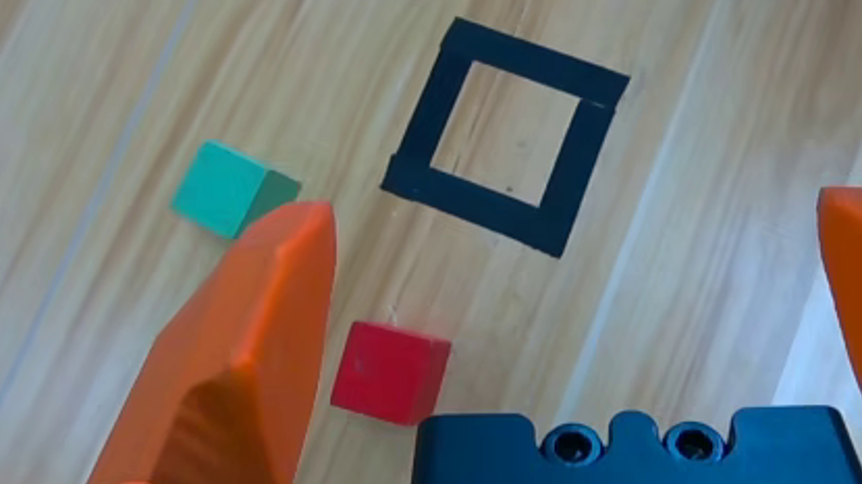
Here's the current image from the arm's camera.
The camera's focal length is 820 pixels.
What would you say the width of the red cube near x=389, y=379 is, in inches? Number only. 1.9
